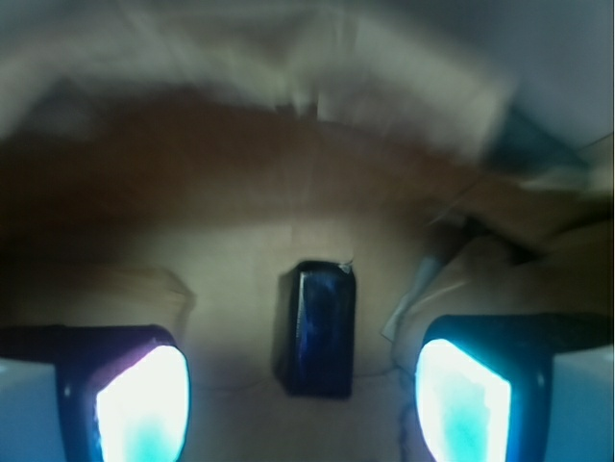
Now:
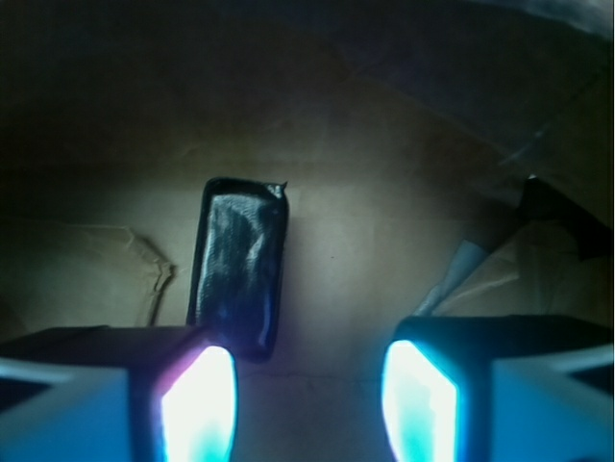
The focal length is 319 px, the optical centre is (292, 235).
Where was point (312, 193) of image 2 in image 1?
[302, 228]
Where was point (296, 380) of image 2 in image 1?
hidden
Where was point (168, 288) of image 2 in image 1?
[191, 314]
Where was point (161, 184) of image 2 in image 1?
[179, 229]
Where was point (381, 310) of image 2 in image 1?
[363, 317]
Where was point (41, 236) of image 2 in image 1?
[78, 279]
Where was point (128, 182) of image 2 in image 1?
[151, 229]
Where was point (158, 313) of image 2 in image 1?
[184, 334]
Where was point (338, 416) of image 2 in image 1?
[337, 405]
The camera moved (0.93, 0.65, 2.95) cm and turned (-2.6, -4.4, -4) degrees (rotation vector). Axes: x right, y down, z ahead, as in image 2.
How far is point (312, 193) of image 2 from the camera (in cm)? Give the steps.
Same point in image 1: (302, 228)
Lens distortion: small
Without the rotation = (302, 228) rotated by (2.6, 4.4, 4) degrees = (328, 215)
Disparity in y = 215 - 193 = 22 px
Pixels from centre = 215 - 235 = -20 px
Depth = (focal length × move down - pixels from centre × move ahead) / disparity = (319 × 0.65 - (-20) × 2.95) / 22 = (207.35 - (-59)) / 22 = 266.35 / 22 = 12.1 cm
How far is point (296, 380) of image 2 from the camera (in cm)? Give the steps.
Same point in image 1: hidden, so can't triangulate
Depth by eye ≈ 11.4 cm
